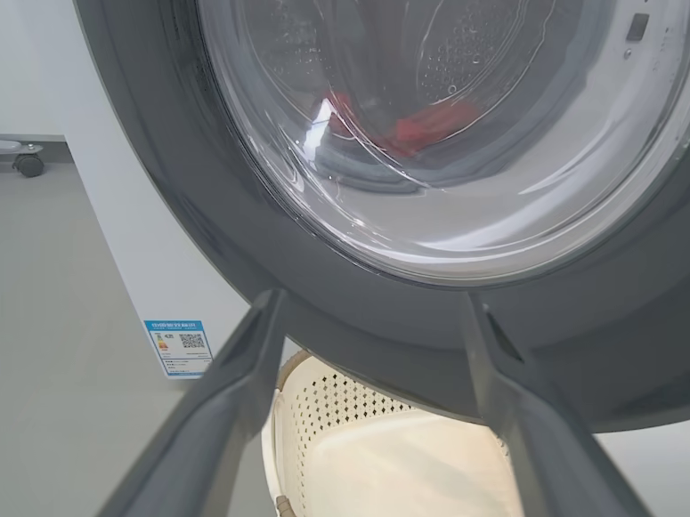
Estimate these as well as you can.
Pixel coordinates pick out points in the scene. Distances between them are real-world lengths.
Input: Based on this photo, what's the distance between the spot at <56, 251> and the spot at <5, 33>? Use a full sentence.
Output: The distance from the spot at <56, 251> to the spot at <5, 33> is 494 mm.
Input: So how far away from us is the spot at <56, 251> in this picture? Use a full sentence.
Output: Judging by eye, the spot at <56, 251> is 663 mm from the camera.
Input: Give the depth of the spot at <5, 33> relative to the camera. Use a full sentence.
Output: From where the picture was taken, the spot at <5, 33> is about 834 mm away.
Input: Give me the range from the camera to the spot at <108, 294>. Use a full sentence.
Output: Looking through the camera, the spot at <108, 294> is about 620 mm away.
